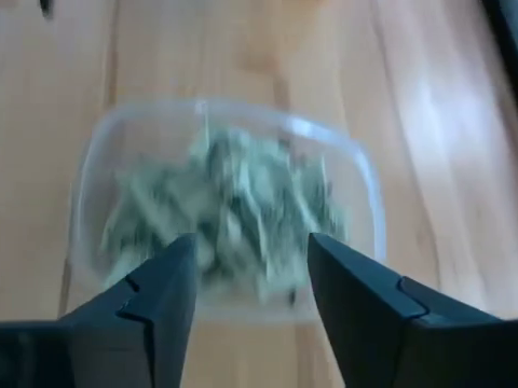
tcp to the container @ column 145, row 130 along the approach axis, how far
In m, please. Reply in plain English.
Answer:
The fingertips would come level with the container @ column 145, row 130 after a forward move of 0.111 m.
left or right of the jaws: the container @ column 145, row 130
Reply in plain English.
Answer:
For alignment with the container @ column 145, row 130, the direction of travel is left.
